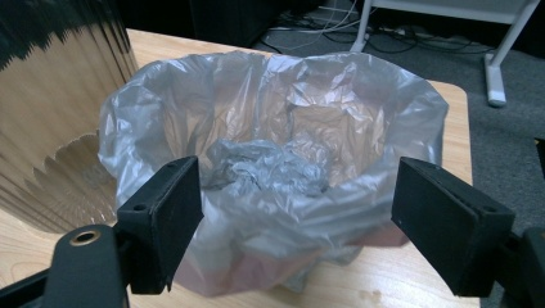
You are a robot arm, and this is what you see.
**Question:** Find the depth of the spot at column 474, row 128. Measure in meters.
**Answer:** Somewhere near 1.27 metres.

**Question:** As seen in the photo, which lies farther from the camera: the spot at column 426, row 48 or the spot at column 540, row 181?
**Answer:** The spot at column 426, row 48 is deeper.

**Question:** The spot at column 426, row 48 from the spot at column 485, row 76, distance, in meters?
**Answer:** 0.39 metres

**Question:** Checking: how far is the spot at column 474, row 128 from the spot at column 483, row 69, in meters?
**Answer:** Estimated: 0.57 metres.

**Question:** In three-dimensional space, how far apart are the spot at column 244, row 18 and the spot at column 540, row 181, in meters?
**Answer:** They're about 1.61 metres apart.

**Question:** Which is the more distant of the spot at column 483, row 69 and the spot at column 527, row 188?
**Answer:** The spot at column 483, row 69 sits farther back.

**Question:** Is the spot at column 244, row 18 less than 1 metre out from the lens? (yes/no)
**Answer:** No.

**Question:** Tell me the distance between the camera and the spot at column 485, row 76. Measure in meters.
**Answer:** About 1.54 metres from the camera.

